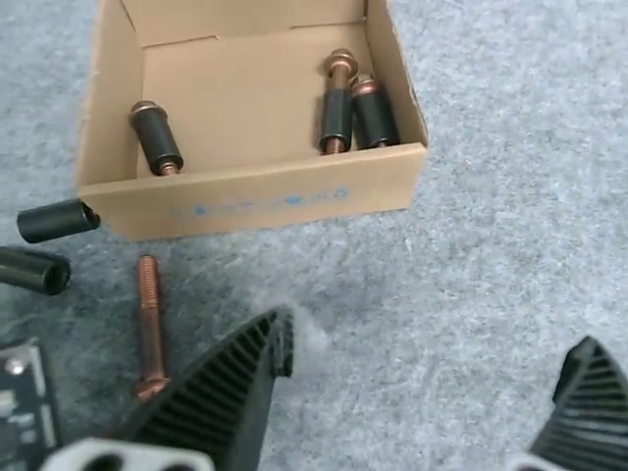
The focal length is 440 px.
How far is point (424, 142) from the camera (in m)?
0.199
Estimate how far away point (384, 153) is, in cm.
19.3
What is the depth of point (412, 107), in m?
0.211
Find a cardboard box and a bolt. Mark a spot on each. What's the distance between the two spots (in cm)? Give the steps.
Cardboard box: at (232, 68), depth ~ 28.6 cm
Bolt: at (151, 357), depth ~ 20.1 cm
Difference in the image plane ~ 16.4 cm
Depth difference = 28.6 - 20.1 = 8.5 cm
Straight-line distance = sqrt(difference in the image plane**2 + depth difference**2) = sqrt(16.4**2 + 8.5**2) = 18.5 cm
